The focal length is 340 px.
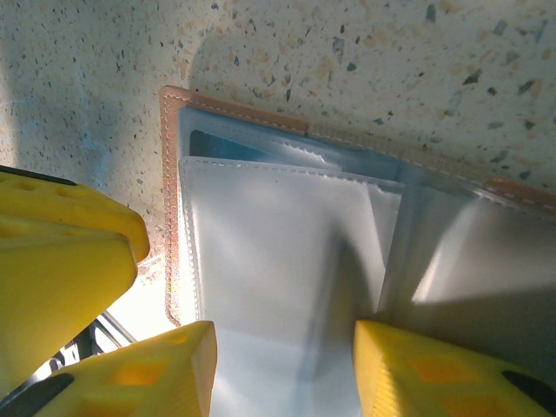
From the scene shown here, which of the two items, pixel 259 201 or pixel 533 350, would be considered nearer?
pixel 533 350

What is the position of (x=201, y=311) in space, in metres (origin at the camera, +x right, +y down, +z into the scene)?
(-0.031, 0.039, 0.134)

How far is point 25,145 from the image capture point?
227mm

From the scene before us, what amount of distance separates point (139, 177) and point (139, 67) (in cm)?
4.7

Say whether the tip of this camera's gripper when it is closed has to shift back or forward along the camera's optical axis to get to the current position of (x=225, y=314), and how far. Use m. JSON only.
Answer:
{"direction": "forward", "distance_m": 0.032}

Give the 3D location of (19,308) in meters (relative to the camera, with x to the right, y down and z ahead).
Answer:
(-0.056, 0.021, 0.072)

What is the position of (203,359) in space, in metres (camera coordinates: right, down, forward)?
(-0.018, 0.035, 0.080)

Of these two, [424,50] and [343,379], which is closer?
[424,50]

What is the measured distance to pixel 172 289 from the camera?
0.531ft

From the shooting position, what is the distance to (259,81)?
3.81 inches

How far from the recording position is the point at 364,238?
0.279ft

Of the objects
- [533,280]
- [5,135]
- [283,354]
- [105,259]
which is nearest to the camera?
[533,280]

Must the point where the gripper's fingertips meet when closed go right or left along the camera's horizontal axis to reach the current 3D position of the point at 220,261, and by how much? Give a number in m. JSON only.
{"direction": "left", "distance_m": 0.022}

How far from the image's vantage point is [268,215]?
0.100 m

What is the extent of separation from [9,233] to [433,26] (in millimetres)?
106

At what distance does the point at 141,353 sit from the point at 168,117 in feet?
0.280

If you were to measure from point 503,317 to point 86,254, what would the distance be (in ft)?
0.318

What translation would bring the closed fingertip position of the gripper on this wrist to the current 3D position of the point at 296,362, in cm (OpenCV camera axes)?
(0.4, 1.4, 1.7)

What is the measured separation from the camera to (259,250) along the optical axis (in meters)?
0.106

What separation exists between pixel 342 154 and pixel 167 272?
110 mm

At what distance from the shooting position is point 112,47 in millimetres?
135

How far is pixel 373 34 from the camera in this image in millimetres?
75

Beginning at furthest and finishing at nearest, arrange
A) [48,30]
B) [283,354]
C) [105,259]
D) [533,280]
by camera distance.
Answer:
[48,30]
[283,354]
[105,259]
[533,280]

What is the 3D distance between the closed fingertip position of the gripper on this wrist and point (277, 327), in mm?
18

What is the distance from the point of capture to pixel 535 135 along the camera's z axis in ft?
0.205

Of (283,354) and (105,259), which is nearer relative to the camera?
(105,259)
